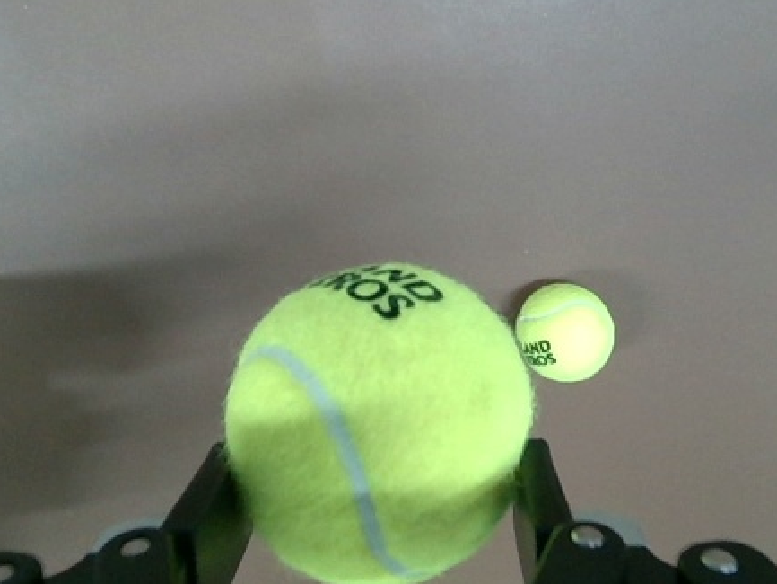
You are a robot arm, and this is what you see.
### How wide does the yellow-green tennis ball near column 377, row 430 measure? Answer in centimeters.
Approx. 6.1 cm

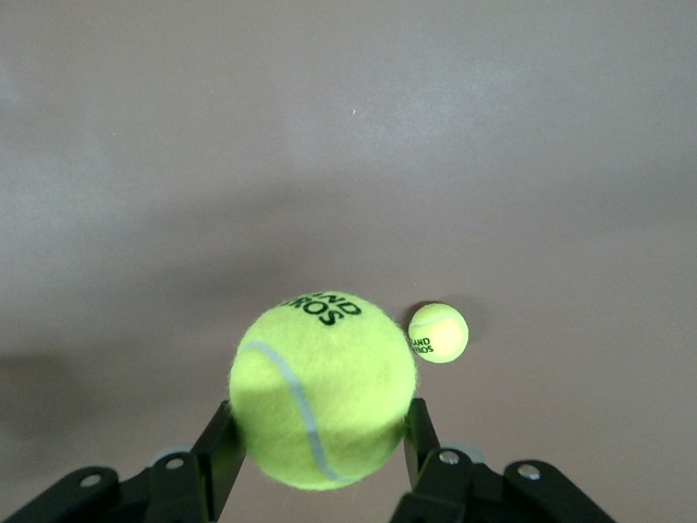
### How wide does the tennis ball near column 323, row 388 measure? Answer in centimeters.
Approx. 6.0 cm

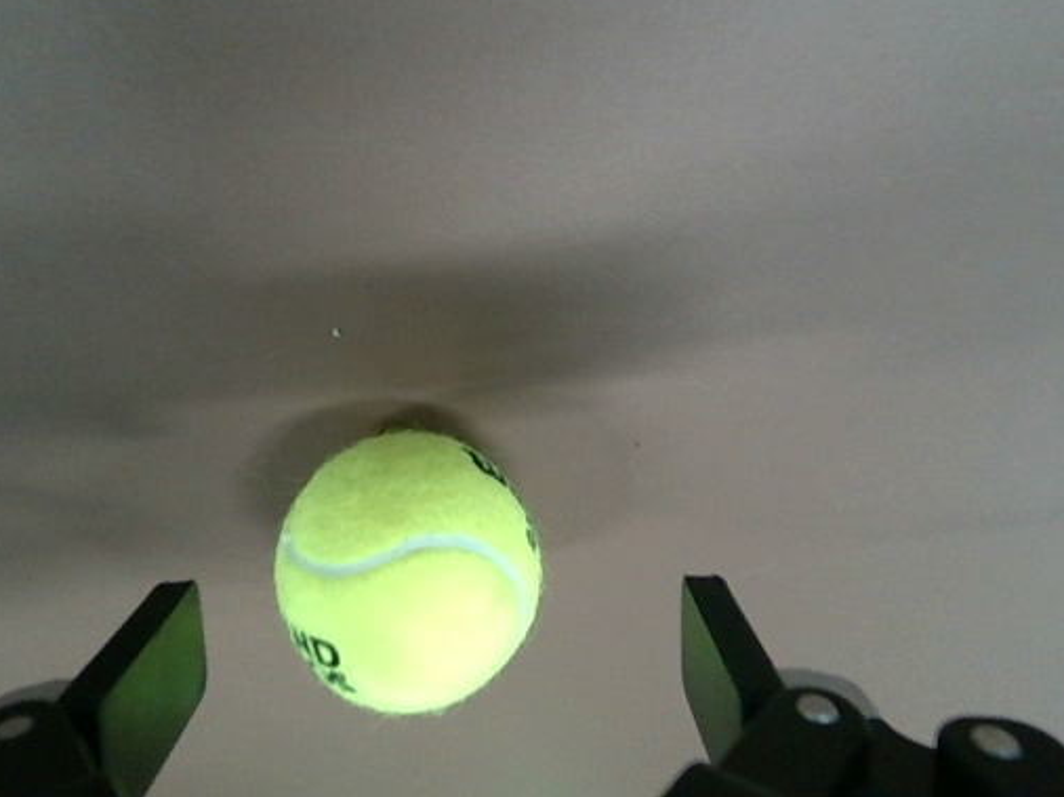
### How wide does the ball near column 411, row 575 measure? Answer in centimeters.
Approx. 6.2 cm

